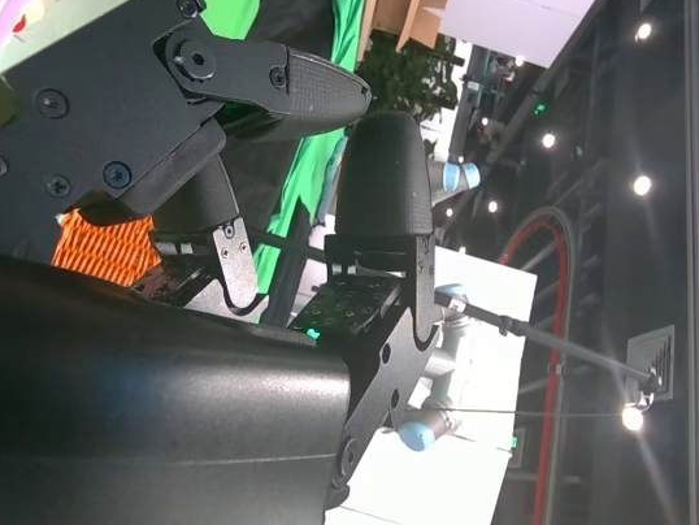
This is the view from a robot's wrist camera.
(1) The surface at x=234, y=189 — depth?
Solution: 1.00 m.
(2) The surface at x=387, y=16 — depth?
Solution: 2.32 m.
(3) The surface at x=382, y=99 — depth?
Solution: 4.44 m.
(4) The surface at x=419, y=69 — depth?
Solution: 4.35 m.
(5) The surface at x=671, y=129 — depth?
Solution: 3.46 m.
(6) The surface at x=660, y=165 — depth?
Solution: 3.50 m.
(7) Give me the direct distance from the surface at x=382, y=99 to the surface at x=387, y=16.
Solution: 2.14 m.
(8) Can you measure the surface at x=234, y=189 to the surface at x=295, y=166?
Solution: 0.15 m.
